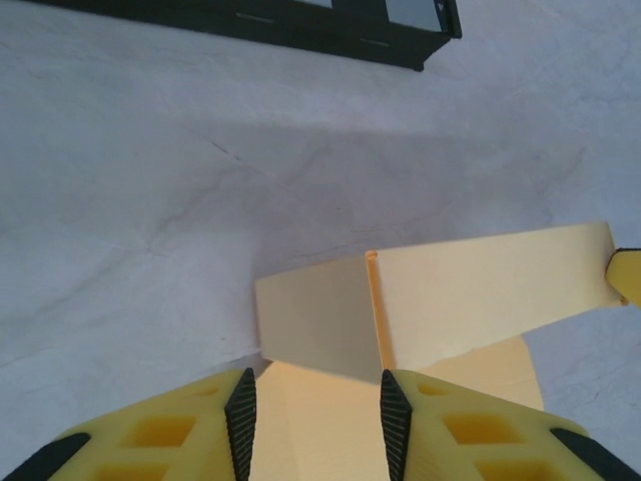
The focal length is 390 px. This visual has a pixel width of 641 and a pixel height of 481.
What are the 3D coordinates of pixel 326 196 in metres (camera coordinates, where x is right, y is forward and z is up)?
(0.007, 0.244, 0.028)

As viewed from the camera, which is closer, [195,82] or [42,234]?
[42,234]

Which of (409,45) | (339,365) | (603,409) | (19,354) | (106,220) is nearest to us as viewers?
(339,365)

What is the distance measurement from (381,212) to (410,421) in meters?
0.20

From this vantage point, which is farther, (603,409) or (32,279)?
(603,409)

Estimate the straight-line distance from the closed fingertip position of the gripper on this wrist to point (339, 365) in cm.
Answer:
5.4

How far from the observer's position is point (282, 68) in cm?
24.8

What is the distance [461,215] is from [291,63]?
0.525ft

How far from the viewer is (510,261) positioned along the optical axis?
152 mm

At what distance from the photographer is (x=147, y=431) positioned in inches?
2.67

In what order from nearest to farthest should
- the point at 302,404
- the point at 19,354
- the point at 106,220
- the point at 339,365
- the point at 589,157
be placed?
1. the point at 339,365
2. the point at 19,354
3. the point at 106,220
4. the point at 302,404
5. the point at 589,157

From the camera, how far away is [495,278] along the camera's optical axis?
14.6 centimetres

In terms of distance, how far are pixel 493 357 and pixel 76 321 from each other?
258mm

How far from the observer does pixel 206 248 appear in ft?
0.68

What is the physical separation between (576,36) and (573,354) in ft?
1.07

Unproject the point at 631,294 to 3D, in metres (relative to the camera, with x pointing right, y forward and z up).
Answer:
(0.137, 0.168, -0.023)

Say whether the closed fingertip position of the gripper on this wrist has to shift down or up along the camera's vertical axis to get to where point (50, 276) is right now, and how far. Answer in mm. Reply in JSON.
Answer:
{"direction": "up", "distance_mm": 20}

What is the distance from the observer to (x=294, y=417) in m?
0.21

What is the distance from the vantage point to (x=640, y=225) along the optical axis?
15.48 inches

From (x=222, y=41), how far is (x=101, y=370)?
19.1cm

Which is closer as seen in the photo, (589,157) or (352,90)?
(352,90)

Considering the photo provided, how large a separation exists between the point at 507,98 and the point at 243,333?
298 millimetres

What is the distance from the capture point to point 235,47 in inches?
9.30

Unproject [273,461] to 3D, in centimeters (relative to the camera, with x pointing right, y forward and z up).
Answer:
(-2.1, 20.0, -11.2)

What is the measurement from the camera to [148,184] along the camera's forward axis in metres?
0.20

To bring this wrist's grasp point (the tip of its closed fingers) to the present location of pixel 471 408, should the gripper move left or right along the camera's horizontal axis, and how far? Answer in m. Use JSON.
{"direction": "right", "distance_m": 0.027}

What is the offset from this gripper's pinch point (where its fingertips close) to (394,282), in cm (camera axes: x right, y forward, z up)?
(2.5, 3.4, 2.2)
